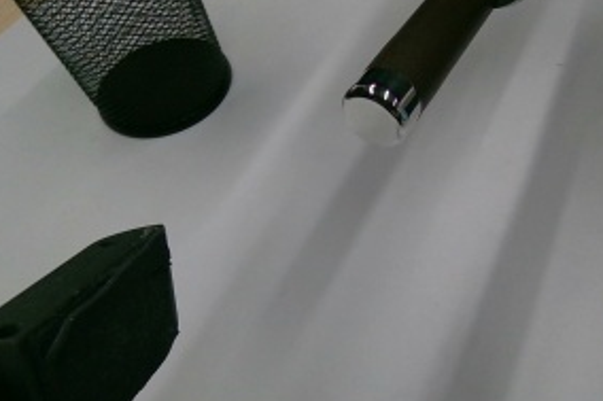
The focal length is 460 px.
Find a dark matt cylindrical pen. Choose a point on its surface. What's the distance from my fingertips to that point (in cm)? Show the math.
Where the fingertips would meet: at (408, 248), depth ≈ 11.2 cm
Dark matt cylindrical pen: at (387, 98), depth ≈ 11.3 cm
Ahead = object depth - fingertip depth = 11.3 - 11.2 = 0.1 cm
Right of the fingertips ≈ -0.5 cm
Down from the fingertips ≈ -3.7 cm
Total distance = √(ahead² + right² + down²) = √(0.1² + (-0.5)² + (-3.7)²) = 3.7 cm
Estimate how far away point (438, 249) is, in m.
0.21
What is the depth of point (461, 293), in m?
0.20
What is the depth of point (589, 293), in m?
0.20
